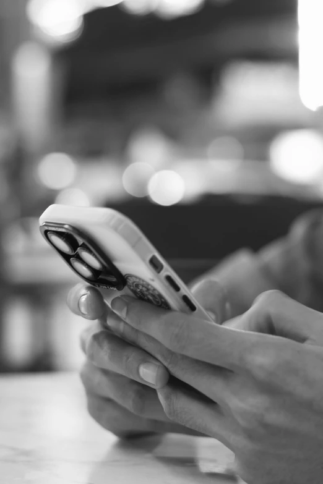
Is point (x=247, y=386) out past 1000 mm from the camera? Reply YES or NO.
NO
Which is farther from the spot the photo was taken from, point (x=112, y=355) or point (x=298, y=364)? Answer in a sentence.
Point (x=112, y=355) is farther.
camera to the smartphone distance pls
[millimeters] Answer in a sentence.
The camera is 515 mm from the smartphone.
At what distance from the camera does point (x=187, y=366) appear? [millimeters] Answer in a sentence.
It's roughly 519 mm from the lens.
